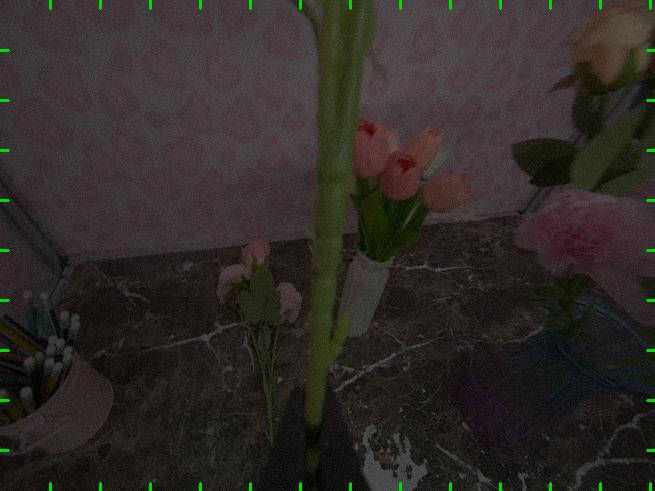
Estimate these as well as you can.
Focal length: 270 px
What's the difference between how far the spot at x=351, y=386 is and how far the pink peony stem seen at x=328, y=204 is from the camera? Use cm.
My estimate is 38.2 centimetres.

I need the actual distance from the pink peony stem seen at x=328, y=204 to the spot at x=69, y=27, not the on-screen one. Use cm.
Roughly 51.1 centimetres in a straight line.

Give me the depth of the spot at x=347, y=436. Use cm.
The camera is 7.1 centimetres from the spot at x=347, y=436.

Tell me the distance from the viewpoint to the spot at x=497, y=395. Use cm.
Close to 37.3 centimetres.

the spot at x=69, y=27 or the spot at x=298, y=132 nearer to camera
The spot at x=69, y=27.

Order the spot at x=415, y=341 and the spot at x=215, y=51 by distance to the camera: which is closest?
The spot at x=215, y=51, by the look of it.

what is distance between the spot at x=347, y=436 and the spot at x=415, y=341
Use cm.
Roughly 47.5 centimetres.

